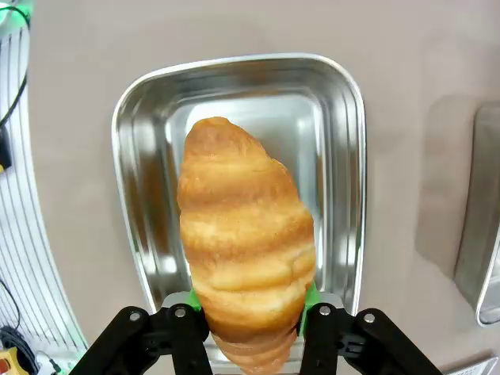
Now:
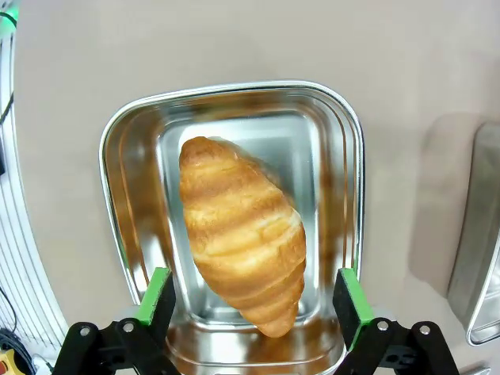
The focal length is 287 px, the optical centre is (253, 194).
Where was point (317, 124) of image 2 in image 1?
[322, 104]
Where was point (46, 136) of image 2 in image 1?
[54, 123]
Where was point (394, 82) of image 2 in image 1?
[394, 64]
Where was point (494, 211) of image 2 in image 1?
[497, 188]
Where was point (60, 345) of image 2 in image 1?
[65, 341]
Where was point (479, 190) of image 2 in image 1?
[481, 170]
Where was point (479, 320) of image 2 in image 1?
[486, 302]
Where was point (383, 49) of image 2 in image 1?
[382, 34]
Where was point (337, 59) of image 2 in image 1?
[339, 43]
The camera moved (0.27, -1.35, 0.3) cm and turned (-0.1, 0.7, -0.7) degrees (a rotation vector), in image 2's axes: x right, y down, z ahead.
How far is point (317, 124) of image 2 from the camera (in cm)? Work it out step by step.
Match in image 1: (322, 104)
Lens distortion: too large to triangulate
Estimated depth ≈ 16.5 cm
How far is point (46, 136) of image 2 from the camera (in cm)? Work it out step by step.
Match in image 1: (54, 123)
Lens distortion: too large to triangulate
Estimated depth ≈ 18.4 cm
